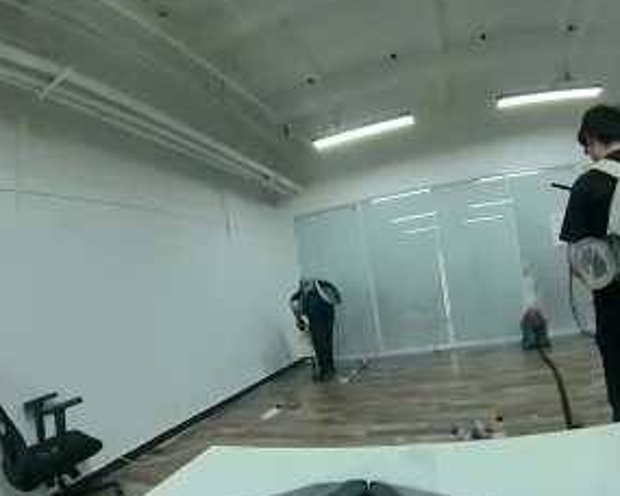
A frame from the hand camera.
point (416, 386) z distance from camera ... 2828 mm
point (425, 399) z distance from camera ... 2422 mm
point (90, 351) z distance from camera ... 2254 mm
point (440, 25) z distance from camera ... 3169 mm
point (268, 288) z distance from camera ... 4494 mm
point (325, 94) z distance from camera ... 4110 mm
